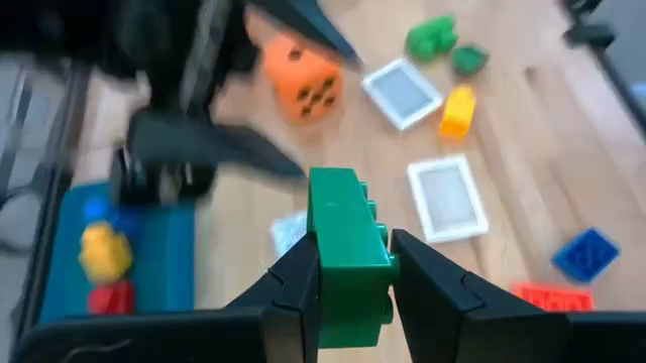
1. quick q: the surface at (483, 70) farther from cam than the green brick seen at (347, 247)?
yes
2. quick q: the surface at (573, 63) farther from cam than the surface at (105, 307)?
yes
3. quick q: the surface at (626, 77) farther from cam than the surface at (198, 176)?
yes
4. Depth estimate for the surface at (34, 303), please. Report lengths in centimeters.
36.2 centimeters
